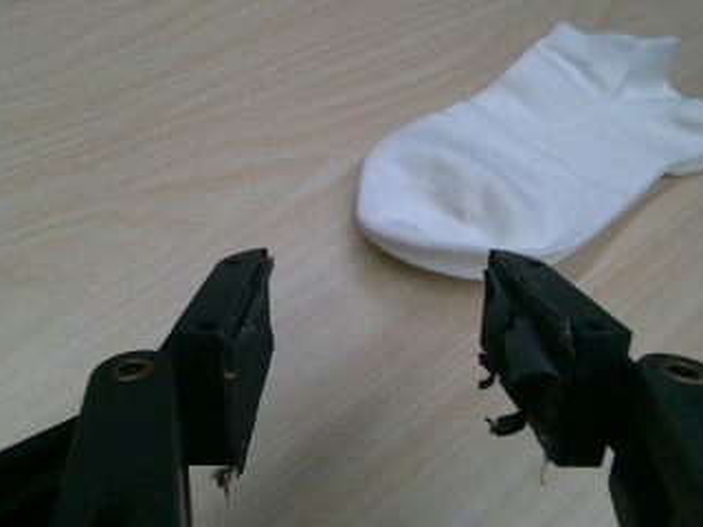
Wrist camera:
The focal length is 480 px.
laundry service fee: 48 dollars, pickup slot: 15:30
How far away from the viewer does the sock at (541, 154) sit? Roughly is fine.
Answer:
around 20 cm
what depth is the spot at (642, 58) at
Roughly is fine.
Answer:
around 24 cm
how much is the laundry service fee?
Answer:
48 dollars
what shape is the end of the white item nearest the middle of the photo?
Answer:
it's a smooth, rounded curve.
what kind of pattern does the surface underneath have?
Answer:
it has a pale wood grain with fine streaky lines.
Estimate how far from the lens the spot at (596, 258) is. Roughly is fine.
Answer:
around 18 cm
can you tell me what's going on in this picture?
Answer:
a black two-fingered gripper is open above a light wood-look surface. a white low-cut sock lies flat toward the upper right, with its toe end pointing toward the middle of the view. nothing is being held between the fingers.
